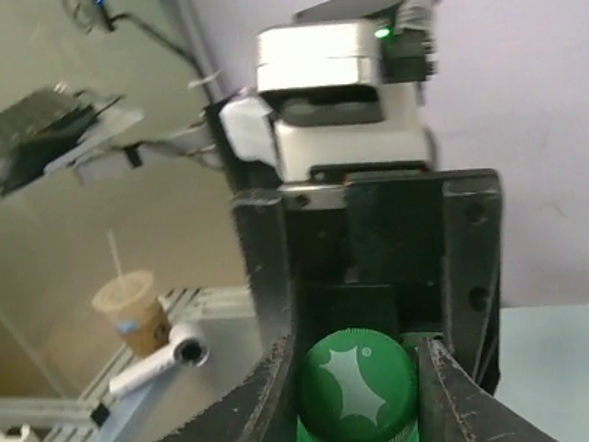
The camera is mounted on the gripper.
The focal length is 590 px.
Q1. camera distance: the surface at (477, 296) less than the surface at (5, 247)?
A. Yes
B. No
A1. A

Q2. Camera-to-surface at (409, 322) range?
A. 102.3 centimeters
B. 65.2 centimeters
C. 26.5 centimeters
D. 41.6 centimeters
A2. C

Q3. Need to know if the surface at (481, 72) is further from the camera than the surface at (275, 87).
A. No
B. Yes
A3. B

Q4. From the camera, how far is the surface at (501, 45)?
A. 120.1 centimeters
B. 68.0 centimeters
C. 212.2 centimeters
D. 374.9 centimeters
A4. B

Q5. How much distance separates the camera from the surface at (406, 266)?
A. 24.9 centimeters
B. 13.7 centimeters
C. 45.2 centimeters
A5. A

